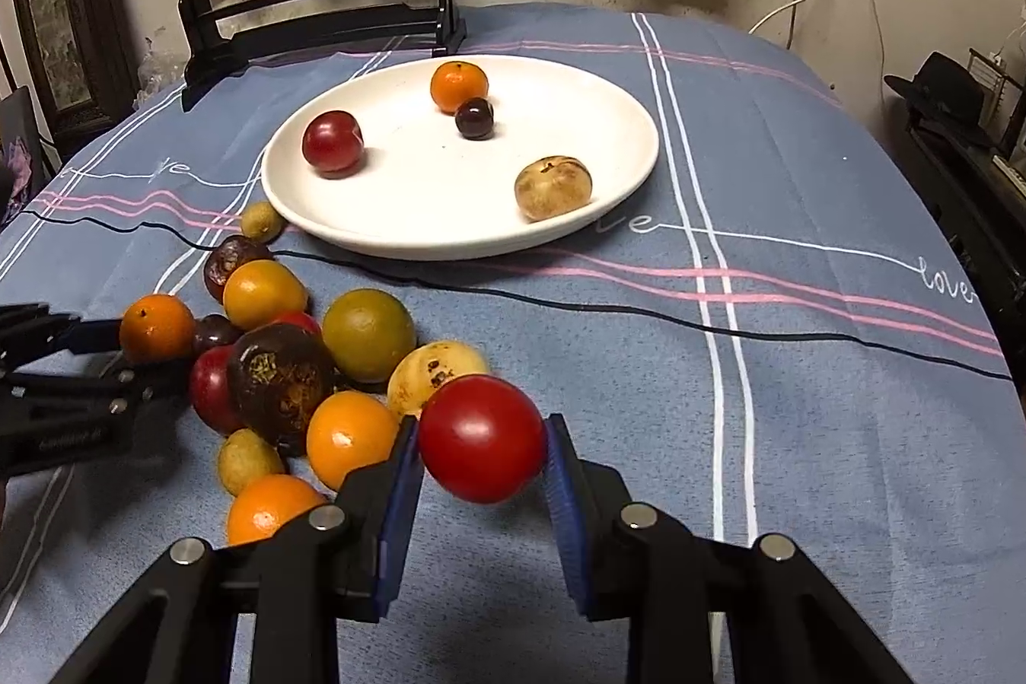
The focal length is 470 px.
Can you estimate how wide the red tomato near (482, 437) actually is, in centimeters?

3

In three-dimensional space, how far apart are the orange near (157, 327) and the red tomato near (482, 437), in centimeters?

18

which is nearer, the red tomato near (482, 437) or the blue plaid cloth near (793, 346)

red tomato

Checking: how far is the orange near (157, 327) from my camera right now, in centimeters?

19

